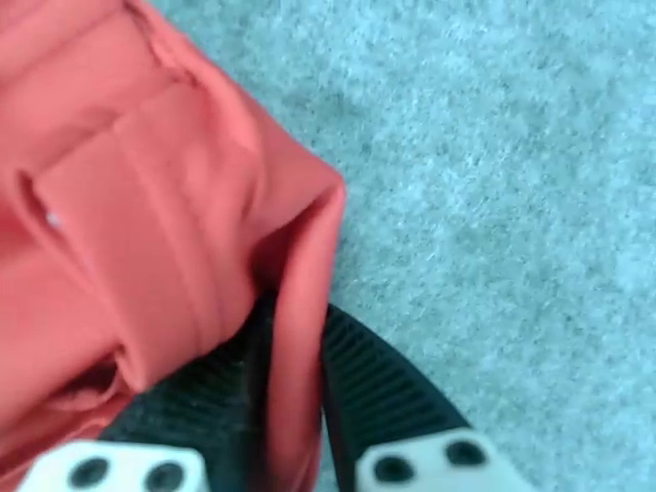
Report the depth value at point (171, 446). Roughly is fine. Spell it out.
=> Seventy-nine millimetres
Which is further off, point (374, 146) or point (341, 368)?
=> Point (374, 146)
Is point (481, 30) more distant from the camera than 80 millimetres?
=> Yes
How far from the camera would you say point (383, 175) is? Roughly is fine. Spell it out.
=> One hundred thirty-six millimetres
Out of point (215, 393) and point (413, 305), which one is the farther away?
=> Point (413, 305)
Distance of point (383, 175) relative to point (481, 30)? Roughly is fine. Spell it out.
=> Fifty-one millimetres
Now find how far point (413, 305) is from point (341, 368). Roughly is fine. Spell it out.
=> Fifty millimetres
